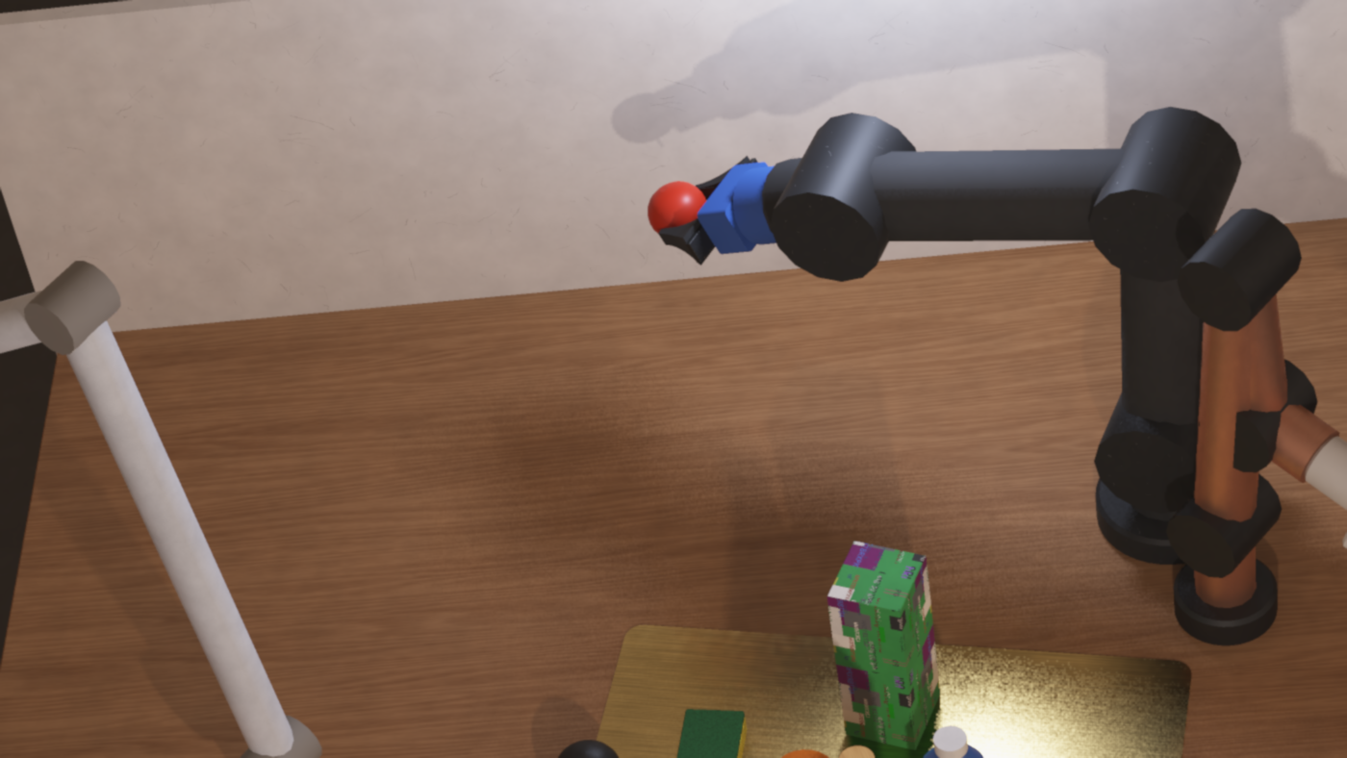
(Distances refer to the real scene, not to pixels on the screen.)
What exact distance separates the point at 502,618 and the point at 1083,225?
0.729 metres

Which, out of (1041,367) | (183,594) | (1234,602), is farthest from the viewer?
(1041,367)

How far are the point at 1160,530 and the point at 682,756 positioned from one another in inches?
20.74

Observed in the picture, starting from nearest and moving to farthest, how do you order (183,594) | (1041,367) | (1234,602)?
(183,594)
(1234,602)
(1041,367)

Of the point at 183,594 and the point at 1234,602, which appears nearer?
the point at 183,594

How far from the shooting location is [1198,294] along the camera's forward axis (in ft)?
9.903

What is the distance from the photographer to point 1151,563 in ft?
11.154

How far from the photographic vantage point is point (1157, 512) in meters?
3.364

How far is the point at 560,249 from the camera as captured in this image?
3759mm

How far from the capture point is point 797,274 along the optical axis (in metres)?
3.773

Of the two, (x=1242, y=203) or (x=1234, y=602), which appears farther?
(x=1242, y=203)

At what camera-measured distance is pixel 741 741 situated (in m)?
3.279

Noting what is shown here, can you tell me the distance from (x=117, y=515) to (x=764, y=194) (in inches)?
32.11

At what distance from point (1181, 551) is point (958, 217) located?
0.386m

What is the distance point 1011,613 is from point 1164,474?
8.05 inches

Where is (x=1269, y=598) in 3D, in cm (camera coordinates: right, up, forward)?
(56.9, -21.0, 330.7)

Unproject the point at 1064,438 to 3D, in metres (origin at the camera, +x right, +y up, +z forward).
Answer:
(0.400, -0.060, 3.544)

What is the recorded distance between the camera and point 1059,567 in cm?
341.6

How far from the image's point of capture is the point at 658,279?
3.790 metres

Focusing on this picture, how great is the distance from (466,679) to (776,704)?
312 millimetres

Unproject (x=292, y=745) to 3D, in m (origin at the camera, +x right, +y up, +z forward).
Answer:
(-0.350, -0.337, 3.186)

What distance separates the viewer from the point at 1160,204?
3.085 metres
